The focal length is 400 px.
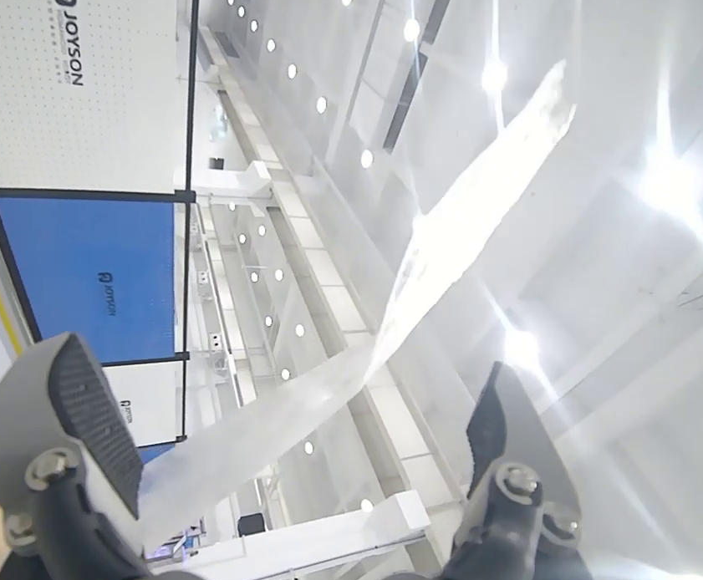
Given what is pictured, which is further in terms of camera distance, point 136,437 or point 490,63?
point 490,63

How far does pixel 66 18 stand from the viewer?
1.61 m

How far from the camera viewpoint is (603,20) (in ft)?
14.54

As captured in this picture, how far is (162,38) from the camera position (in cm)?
180.2

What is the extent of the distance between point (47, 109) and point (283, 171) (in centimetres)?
755.4

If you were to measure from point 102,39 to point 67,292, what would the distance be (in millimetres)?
1462

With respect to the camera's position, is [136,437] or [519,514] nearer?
[519,514]

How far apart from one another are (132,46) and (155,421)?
9.876 ft

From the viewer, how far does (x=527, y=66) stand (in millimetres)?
5108

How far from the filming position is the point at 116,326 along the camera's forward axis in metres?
2.62

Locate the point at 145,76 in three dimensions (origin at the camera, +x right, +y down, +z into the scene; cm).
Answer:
(-96.6, -101.4, 186.6)

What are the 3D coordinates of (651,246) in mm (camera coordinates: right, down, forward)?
(2904, -414, 4253)

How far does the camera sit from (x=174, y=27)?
1.80m

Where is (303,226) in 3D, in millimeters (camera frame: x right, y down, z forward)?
(-987, -1279, 8334)

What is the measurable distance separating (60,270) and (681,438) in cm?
547.0

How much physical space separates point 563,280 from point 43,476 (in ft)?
17.97

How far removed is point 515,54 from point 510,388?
6.09m

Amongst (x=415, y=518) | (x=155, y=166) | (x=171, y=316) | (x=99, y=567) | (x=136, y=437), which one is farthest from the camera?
(x=415, y=518)

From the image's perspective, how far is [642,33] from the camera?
4175mm

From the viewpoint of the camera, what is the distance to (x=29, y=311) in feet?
7.53

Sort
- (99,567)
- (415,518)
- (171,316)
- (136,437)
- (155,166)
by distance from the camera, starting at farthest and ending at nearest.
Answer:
(415,518)
(136,437)
(171,316)
(155,166)
(99,567)

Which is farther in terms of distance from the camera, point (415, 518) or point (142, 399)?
point (415, 518)

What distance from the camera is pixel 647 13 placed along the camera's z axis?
411.4cm
